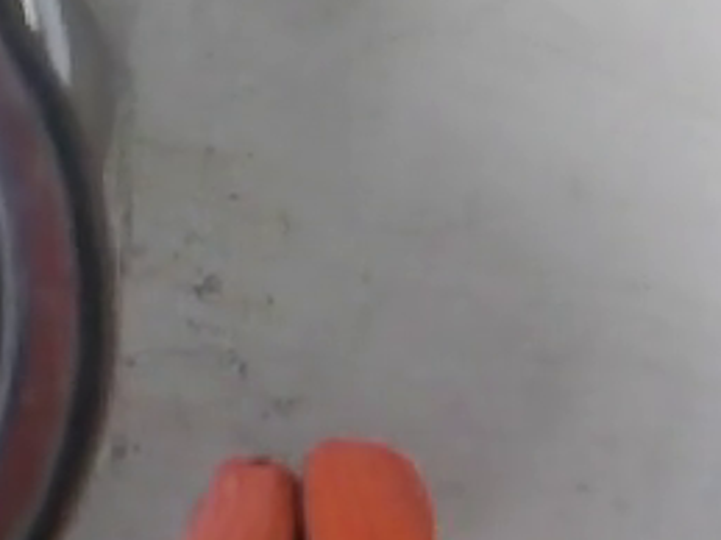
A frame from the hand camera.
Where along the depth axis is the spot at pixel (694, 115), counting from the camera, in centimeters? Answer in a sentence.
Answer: The scene depth at the spot at pixel (694, 115) is 18.0 centimeters.
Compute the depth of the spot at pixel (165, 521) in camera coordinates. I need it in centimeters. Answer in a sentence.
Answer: As far as I can tell, the spot at pixel (165, 521) is 19.1 centimeters from the camera.
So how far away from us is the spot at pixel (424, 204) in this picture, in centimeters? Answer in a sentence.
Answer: The camera sees the spot at pixel (424, 204) at a depth of 18.4 centimeters.
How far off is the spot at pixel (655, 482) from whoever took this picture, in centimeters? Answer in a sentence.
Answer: From where the picture was taken, the spot at pixel (655, 482) is about 18.5 centimeters away.
